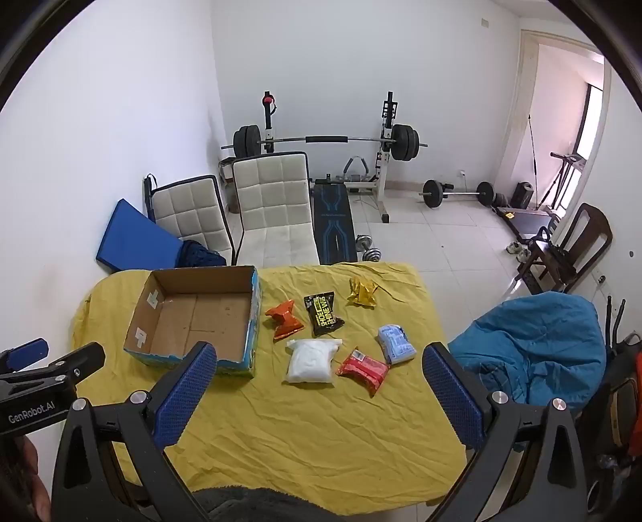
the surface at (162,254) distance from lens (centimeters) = 102.4
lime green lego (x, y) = not visible
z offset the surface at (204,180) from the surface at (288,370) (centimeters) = 51.6
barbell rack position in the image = (325,139)
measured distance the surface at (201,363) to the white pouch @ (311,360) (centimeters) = 44.3
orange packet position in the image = (284,319)
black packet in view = yes
